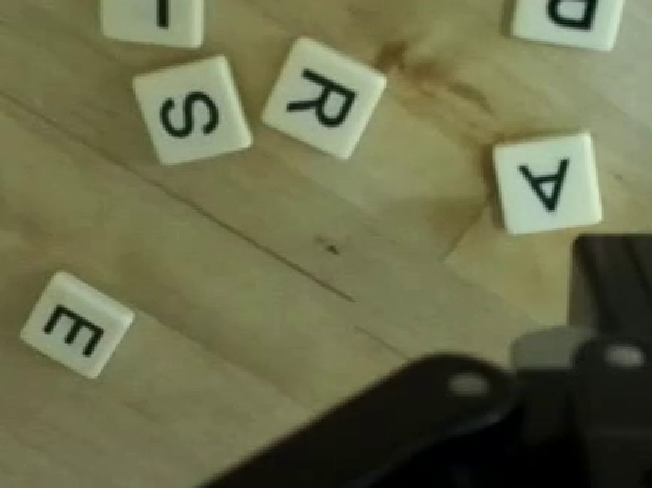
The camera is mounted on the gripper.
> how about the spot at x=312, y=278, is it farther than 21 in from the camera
no
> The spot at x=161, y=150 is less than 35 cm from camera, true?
yes
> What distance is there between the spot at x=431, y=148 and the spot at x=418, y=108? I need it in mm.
9 mm
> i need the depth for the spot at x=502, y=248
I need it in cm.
22.1 cm
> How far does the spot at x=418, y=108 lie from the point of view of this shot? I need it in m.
0.211 m
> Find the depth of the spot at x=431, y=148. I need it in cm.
21.4 cm
